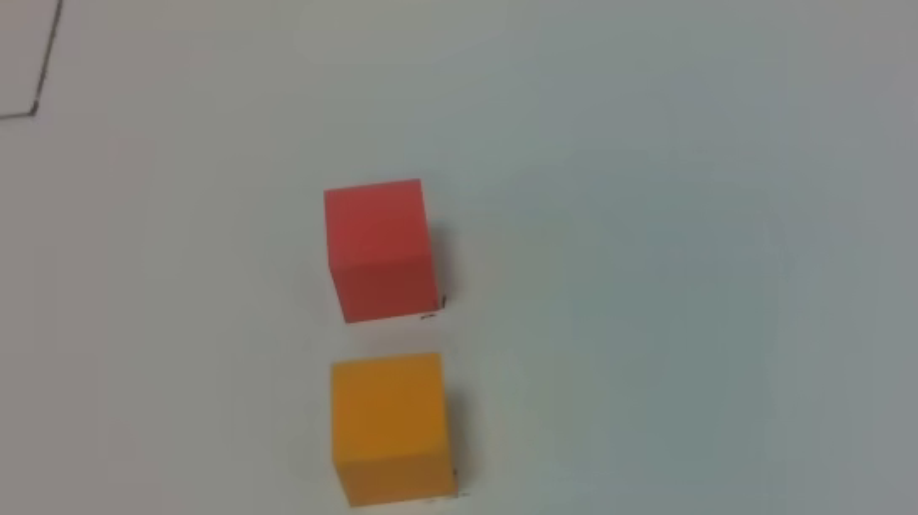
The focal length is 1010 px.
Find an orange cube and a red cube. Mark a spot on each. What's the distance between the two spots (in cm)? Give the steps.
Orange cube: pixel (391, 426), depth ≈ 35.4 cm
Red cube: pixel (376, 224), depth ≈ 40.3 cm
Gap in the image plane ≈ 7.7 cm
Depth gap = 40.3 - 35.4 = 4.9 cm
Total distance = √(gap in the image plane² + depth gap²) = √(7.7² + 4.9²) = 9.1 cm
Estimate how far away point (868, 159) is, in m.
0.472
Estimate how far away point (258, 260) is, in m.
0.447
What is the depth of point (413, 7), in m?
0.542
